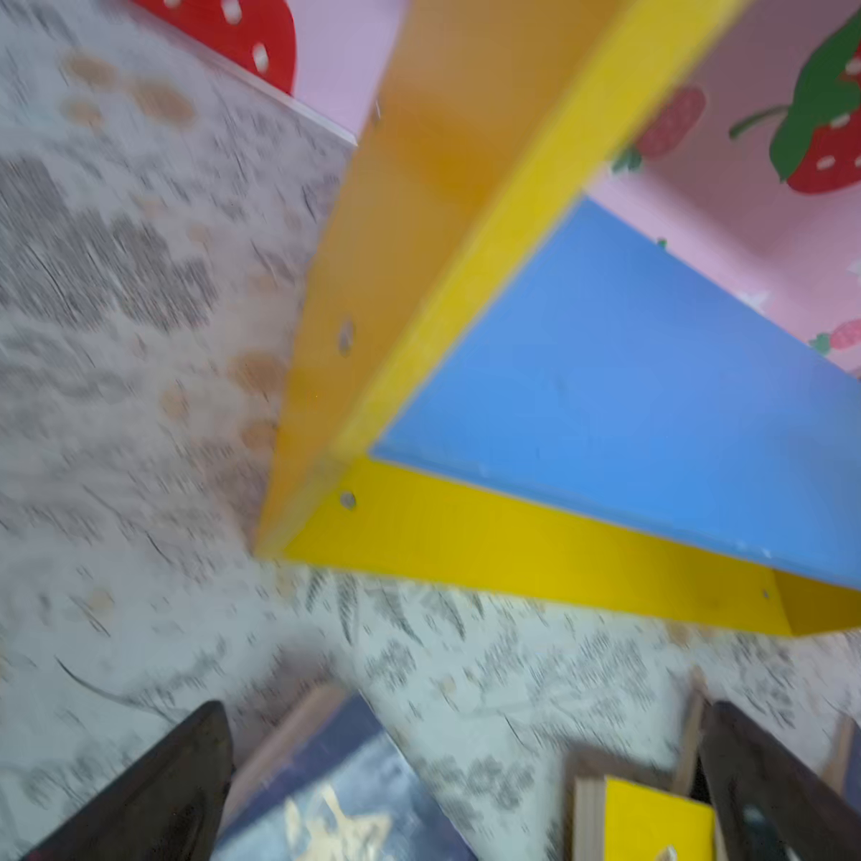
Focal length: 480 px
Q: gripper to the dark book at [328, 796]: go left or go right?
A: Going by the photo, left.
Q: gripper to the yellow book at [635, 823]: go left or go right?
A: Going by the photo, right.
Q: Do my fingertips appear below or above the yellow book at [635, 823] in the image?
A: In the image, the fingertips are above the yellow book at [635, 823].
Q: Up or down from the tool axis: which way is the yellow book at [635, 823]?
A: Go down.
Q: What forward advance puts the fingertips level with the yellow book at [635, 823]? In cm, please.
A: 9.6cm along the approach axis.
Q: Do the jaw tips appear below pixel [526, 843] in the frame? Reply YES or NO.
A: NO.
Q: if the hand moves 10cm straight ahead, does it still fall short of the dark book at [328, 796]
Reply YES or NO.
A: NO
